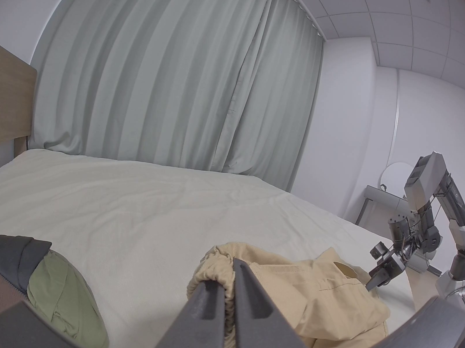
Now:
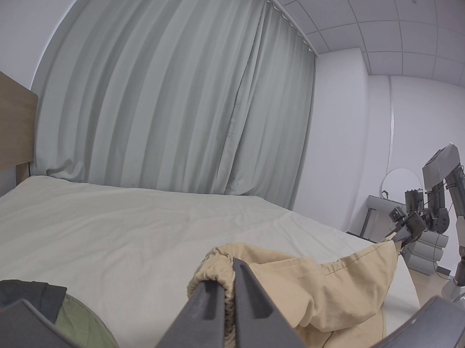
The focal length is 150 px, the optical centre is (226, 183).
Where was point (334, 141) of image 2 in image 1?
[336, 127]
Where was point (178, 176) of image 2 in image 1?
[176, 151]
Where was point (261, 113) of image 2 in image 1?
[264, 93]
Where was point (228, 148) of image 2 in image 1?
[228, 125]
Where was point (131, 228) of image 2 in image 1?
[124, 194]
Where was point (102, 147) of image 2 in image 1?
[100, 120]
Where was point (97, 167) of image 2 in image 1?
[94, 139]
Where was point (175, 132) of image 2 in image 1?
[175, 106]
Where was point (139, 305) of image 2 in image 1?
[124, 263]
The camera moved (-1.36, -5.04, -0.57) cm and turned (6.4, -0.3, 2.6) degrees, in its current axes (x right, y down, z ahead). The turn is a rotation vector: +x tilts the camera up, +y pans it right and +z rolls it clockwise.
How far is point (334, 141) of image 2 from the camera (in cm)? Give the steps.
In image 1: (336, 127)
Lens distortion: too large to triangulate
Depth ≈ 179.9 cm
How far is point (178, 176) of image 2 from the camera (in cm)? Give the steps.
In image 1: (176, 151)
Lens distortion: small
With the camera's turn undone = (176, 151) rotated by (-6.4, 0.3, -2.6) degrees = (177, 170)
Parallax in y = 170 - 176 = -6 px, too small to triangulate
Depth ≈ 113.8 cm
